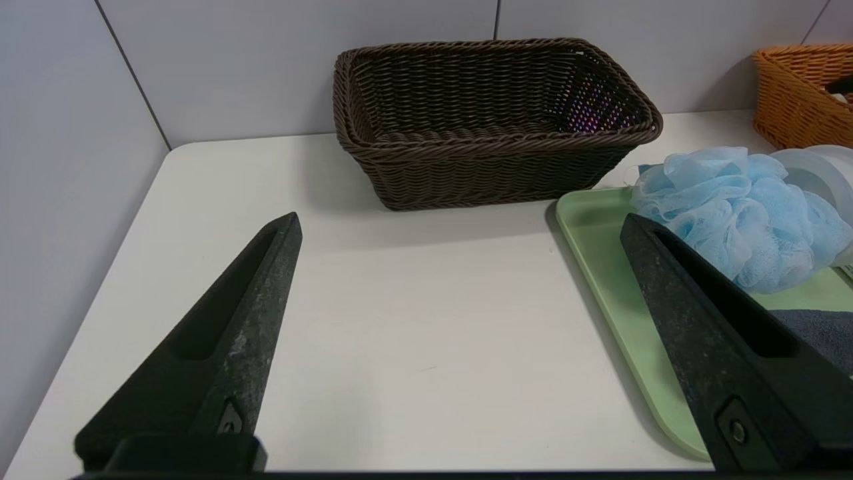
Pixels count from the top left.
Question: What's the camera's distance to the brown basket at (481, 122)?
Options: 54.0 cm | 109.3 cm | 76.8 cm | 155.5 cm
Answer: 54.0 cm

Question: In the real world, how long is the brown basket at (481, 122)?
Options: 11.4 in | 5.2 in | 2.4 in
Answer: 11.4 in

